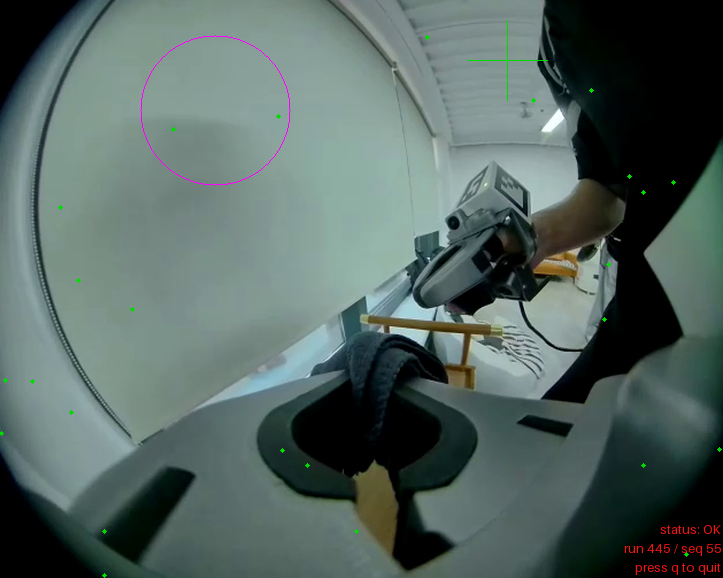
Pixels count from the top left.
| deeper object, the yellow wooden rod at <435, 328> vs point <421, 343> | point <421, 343> |
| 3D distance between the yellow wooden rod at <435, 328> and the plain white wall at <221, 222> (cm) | 57.3 |
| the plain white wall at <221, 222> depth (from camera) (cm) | 29.6 |
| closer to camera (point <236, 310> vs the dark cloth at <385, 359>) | dark cloth at <385, 359> |
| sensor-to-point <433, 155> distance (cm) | 224.2 |
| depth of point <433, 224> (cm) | 209.2 |
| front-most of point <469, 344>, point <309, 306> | point <469, 344> |
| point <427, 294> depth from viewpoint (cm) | 15.5 |
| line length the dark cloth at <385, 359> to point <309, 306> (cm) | 47.3 |
